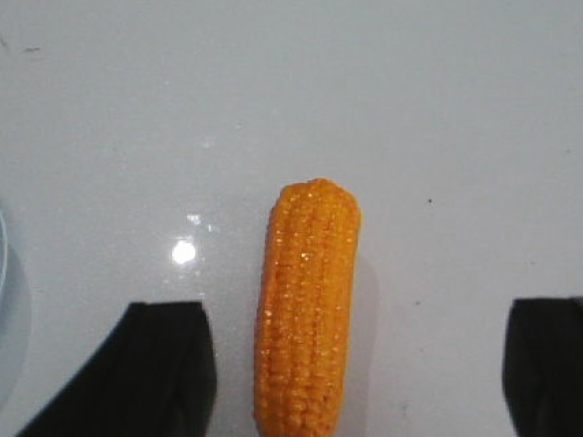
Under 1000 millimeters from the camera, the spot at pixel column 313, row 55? yes
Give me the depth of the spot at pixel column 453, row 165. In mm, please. 387
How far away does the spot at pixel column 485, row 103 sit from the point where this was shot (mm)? 414
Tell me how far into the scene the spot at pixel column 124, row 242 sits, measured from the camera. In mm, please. 365
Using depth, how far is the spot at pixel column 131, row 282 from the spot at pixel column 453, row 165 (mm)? 190
